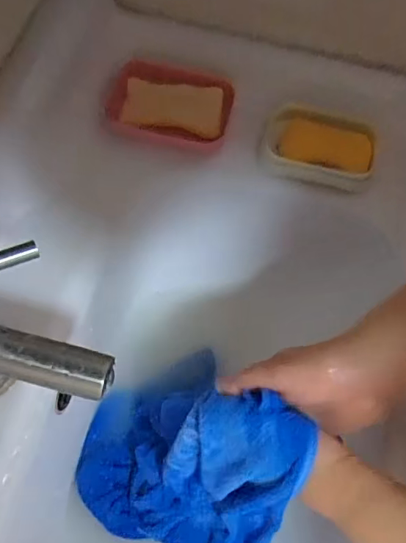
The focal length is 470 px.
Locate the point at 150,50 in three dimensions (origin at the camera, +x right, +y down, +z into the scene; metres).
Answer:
(-0.059, -0.250, 0.527)

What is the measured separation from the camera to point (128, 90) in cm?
50.8

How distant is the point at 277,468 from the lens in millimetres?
331

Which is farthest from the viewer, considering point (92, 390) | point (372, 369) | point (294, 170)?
point (294, 170)

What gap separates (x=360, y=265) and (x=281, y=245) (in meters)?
0.090

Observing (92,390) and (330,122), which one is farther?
(330,122)

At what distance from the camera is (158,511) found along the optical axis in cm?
42.6

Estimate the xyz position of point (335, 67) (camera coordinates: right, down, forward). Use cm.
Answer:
(14.9, -22.9, 52.5)

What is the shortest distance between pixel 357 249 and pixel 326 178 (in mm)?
91

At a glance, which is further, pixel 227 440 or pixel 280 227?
pixel 280 227

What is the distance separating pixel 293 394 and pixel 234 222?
233mm

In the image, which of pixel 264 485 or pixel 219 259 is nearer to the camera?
pixel 264 485

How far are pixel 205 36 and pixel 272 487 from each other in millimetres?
468

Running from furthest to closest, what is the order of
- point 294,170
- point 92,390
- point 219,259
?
point 219,259, point 294,170, point 92,390

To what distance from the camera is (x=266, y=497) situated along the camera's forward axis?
347 millimetres

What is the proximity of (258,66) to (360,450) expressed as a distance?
0.412m

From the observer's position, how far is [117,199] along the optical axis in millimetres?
486

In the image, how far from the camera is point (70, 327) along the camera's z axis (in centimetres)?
43.0

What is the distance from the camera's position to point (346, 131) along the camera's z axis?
49.4 cm

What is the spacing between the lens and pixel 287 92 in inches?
21.12

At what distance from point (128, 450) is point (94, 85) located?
0.378 m

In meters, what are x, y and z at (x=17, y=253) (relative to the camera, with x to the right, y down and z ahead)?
(-0.107, -0.010, 0.269)

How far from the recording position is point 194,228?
0.522 meters
